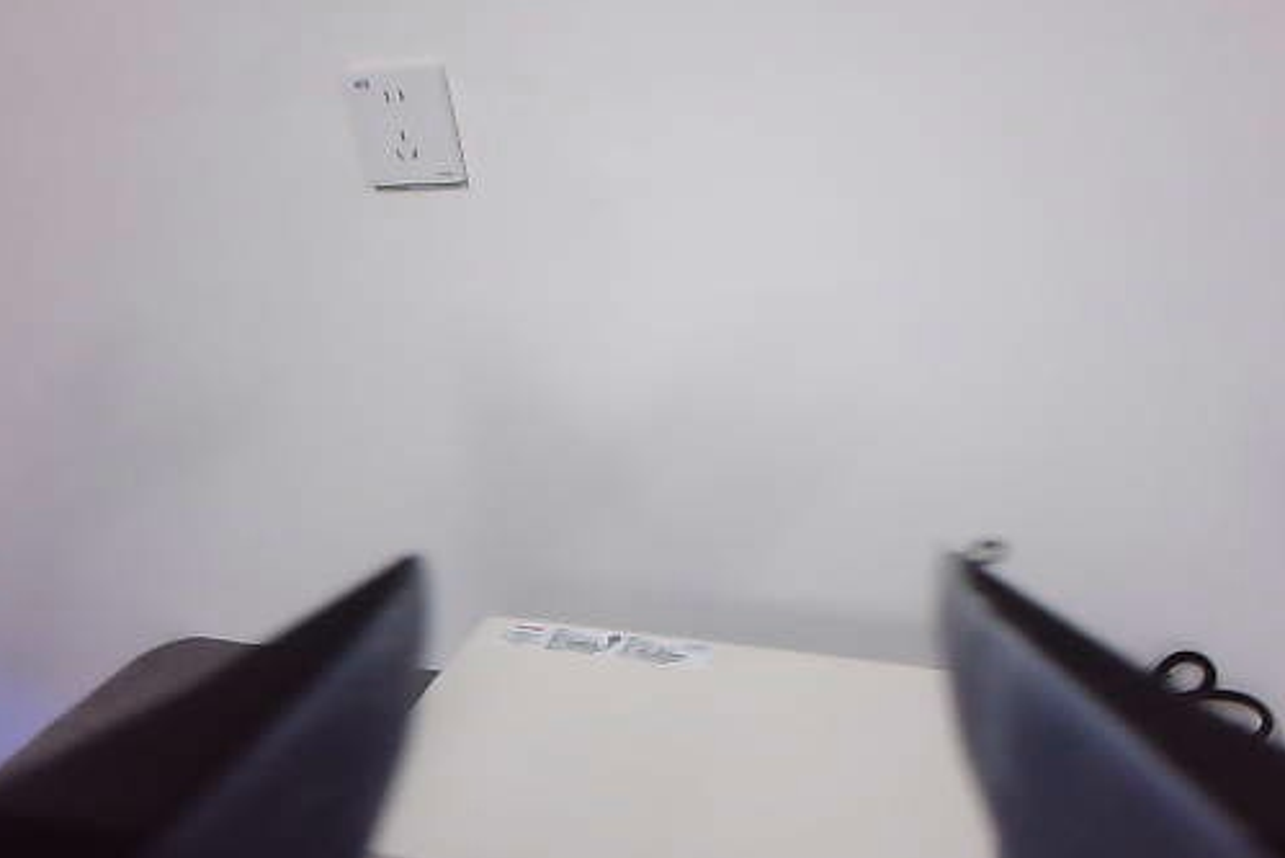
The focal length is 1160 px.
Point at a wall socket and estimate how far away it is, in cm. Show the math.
Pixel: (405, 130)
Endpoints: (393, 68), (417, 187)
Size in pixels = sqrt((417 - 393)**2 + (187 - 68)**2) = 121 px
Real size ~ 9.0 cm
Depth = focal length * real size / size in pixels = 1160 * 9.0 / 121 = 86.3 cm
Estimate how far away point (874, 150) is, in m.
0.766
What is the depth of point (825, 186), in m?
0.787
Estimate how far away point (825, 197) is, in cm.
79.0
